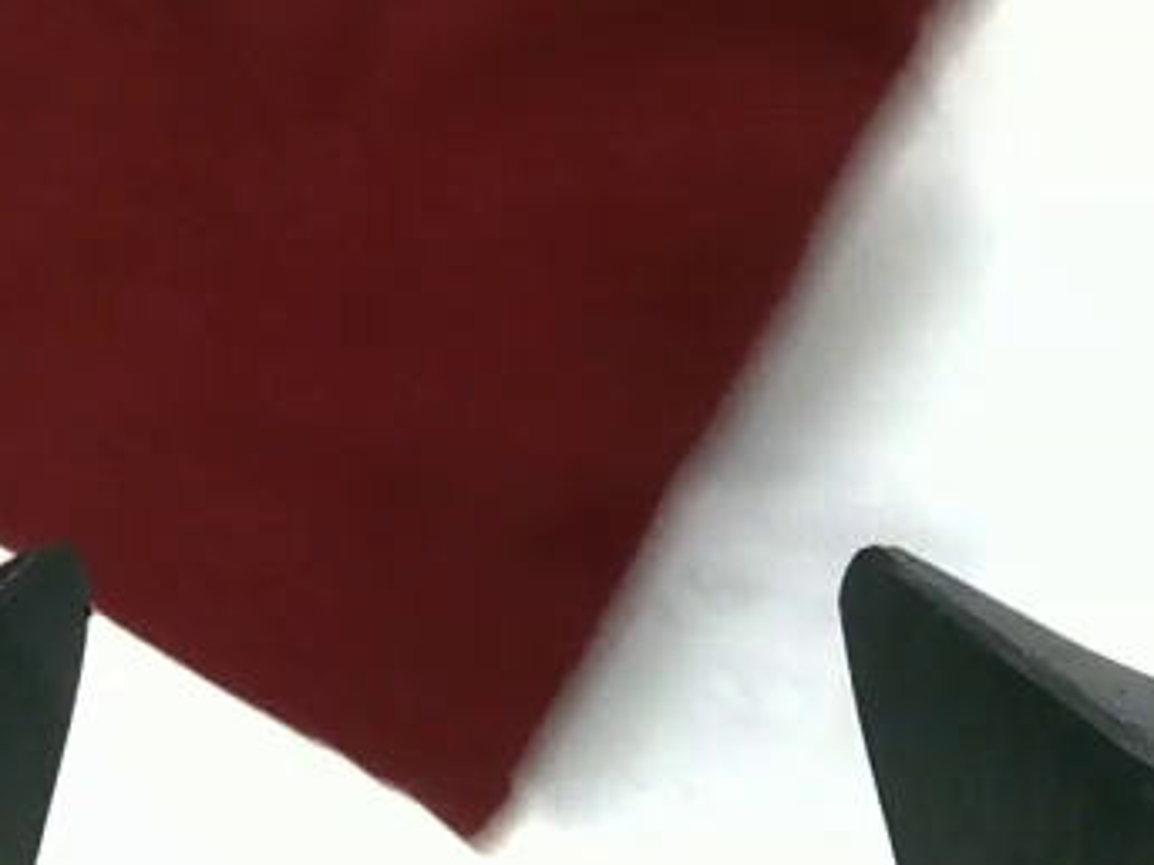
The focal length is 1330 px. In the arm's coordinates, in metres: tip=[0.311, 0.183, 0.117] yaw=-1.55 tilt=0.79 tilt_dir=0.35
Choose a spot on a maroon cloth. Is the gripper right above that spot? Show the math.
Maroon cloth: pixel (250, 79)
Where the gripper would land: (607, 472)
Offset right in the picture ≈ -0.069 m
Offset up in the picture ≈ 0.067 m
Picture right, in the arm's axes = (cos(yaw), sin(yaw)) = (cos(-1.55), sin(-1.55)) = (0.021, -1.000)
Picture up, in the arm's axes = (-sin(yaw), cos(yaw)) = (1.000, 0.021)
Move = offset right * picture right + offset up * picture up = -0.069 * (0.021, -1.000) + 0.067 * (1.000, 0.021) = (0.066, 0.070) m
Goal = tip + move = (0.311, 0.183) + (0.066, 0.070) = (0.377, 0.253) m
Length of the move = sqrt(0.066^2 + 0.070^2) = 0.096 m
Lined up (within 0.02 m)? 0.096 >= 0.02, so no
